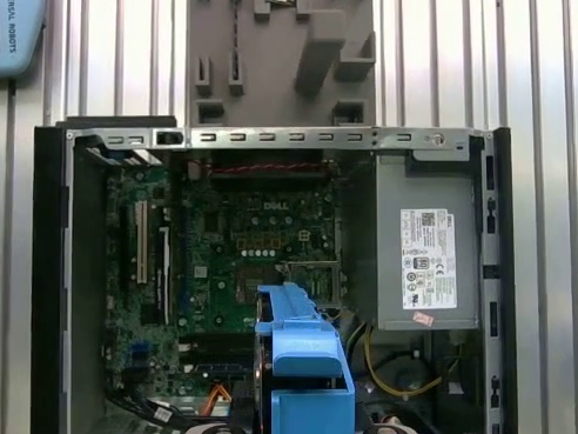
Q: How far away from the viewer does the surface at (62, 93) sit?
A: It's about 20.1 inches away.
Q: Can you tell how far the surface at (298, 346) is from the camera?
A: About 5.0 inches from the camera.
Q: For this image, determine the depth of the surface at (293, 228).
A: I'd estimate 19.7 inches.
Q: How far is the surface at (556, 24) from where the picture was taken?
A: Depth: 22.1 inches.
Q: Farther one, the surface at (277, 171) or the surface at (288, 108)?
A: The surface at (288, 108).
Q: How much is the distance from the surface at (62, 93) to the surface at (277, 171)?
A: Roughly 12.1 inches in a straight line.
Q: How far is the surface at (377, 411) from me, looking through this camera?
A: Estimated at 18.9 inches.
